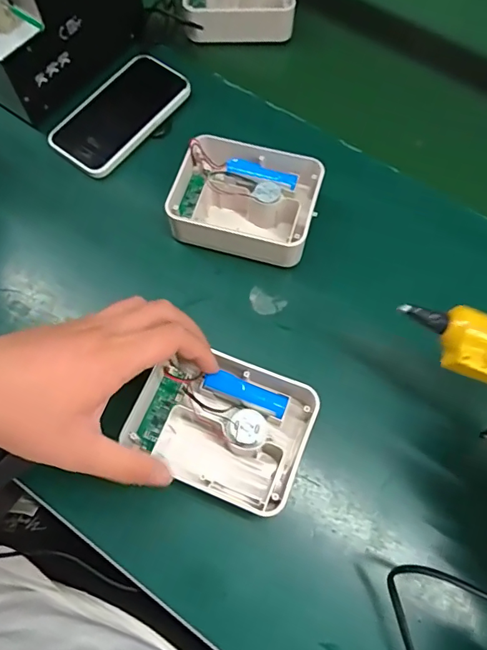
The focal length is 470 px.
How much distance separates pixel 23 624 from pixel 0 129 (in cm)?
47.5

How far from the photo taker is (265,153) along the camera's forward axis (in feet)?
1.448

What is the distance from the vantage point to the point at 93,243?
450 mm

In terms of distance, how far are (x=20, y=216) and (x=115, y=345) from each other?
252mm

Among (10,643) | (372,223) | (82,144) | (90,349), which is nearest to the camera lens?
(90,349)

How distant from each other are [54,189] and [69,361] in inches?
10.04

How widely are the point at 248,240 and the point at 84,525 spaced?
0.259m

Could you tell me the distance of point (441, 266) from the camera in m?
0.477

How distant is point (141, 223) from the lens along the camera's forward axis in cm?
46.3

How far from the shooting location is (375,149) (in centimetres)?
60.2

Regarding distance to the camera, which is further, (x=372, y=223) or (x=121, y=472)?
(x=372, y=223)

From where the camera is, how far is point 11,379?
282mm

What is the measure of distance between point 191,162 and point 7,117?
214 millimetres

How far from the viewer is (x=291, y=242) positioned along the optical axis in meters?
0.401

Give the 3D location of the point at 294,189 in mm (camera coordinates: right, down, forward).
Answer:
(48, -127, 443)

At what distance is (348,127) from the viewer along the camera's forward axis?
0.601 meters

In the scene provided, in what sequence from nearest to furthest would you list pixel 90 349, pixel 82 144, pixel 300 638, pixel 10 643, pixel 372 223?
pixel 90 349 < pixel 300 638 < pixel 10 643 < pixel 372 223 < pixel 82 144

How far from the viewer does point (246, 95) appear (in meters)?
0.524

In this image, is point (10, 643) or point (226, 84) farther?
point (226, 84)

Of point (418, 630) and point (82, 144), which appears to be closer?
point (418, 630)

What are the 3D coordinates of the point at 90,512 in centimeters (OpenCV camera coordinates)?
(-11.2, 13.7, 34.3)

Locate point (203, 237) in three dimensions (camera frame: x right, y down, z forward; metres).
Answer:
(-0.036, -0.078, 0.419)

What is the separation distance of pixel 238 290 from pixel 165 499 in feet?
0.616
